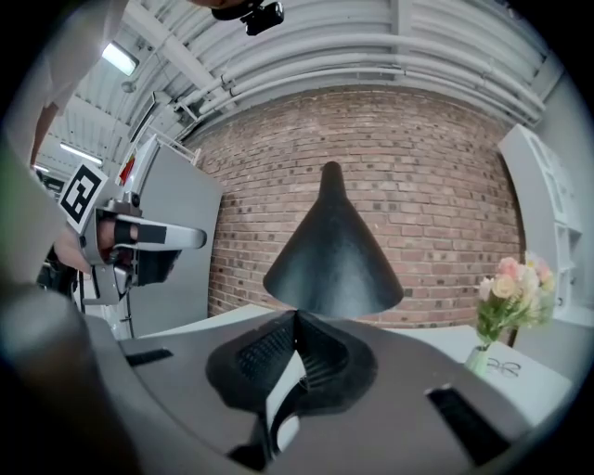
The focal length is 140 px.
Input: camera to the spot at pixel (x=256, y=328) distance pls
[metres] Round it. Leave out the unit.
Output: 0.07
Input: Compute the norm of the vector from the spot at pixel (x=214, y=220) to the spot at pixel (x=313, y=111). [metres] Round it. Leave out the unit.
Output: 1.10
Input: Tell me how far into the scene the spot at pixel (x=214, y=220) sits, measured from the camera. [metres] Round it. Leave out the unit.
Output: 0.86
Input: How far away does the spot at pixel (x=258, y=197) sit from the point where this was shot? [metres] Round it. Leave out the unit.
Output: 0.87
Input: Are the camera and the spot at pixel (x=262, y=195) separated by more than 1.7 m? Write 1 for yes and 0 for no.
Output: 0
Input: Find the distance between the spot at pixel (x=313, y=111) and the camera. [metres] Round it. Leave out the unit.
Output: 0.87
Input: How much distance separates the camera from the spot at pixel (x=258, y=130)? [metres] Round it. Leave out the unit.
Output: 1.00
